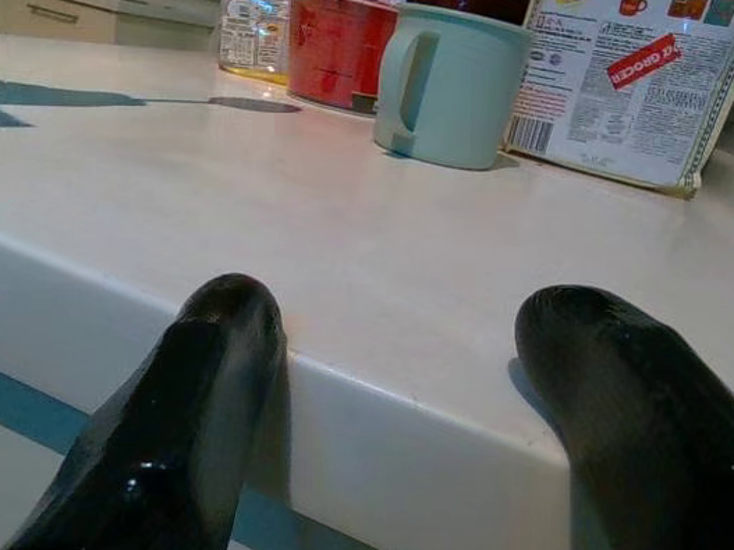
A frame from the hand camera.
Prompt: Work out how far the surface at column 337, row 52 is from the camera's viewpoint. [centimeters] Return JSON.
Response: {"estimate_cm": 43.9}

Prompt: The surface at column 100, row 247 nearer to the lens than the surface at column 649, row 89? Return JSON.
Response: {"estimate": true}

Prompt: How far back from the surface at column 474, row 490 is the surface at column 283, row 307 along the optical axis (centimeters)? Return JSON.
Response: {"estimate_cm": 2.4}

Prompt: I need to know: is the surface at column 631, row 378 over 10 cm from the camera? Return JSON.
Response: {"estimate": false}

